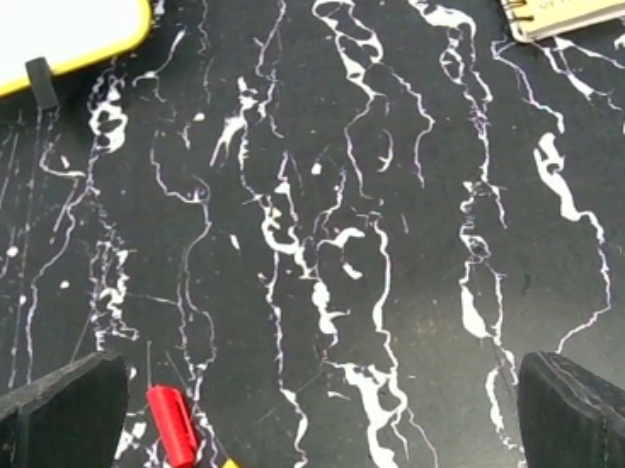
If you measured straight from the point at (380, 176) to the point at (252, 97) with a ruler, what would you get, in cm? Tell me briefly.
About 10 centimeters, straight-line.
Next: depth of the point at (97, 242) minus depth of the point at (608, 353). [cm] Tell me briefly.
11 centimeters farther.
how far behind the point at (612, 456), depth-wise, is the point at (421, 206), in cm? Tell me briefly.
The point at (421, 206) is farther by 25 centimeters.
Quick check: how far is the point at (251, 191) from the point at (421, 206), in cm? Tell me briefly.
~10 centimeters
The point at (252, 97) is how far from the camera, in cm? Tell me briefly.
Somewhere near 41 centimeters.
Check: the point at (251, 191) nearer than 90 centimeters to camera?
yes
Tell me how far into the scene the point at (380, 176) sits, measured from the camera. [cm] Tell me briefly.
The camera is 36 centimeters from the point at (380, 176).
